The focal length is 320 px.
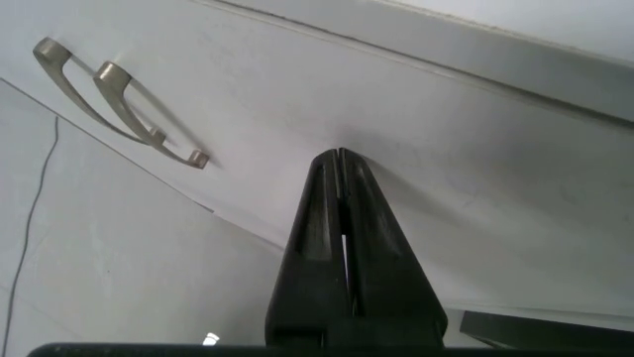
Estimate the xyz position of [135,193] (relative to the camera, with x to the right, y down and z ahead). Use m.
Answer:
(-0.632, 0.061, 1.133)

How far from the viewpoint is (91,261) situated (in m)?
1.045

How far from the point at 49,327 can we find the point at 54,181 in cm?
50.9

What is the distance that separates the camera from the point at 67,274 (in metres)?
1.035

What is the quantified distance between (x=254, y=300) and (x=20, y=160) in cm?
106.3

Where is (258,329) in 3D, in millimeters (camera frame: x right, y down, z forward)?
(-160, 433, 909)

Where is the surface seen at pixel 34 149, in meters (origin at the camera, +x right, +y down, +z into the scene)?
(-1.084, -0.105, 1.238)

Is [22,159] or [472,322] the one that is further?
[22,159]

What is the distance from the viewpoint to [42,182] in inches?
46.35

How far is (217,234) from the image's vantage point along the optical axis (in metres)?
1.034

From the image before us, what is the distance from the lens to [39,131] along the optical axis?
4.146ft

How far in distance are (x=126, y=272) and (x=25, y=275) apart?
0.345 meters

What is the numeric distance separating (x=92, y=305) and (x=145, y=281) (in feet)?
0.578

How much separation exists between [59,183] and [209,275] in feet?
2.299

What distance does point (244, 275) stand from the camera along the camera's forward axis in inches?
38.30

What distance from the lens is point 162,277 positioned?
1.003 metres

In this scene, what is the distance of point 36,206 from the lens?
1133mm

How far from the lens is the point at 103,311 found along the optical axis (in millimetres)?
984

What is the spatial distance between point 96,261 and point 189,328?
1.305 ft
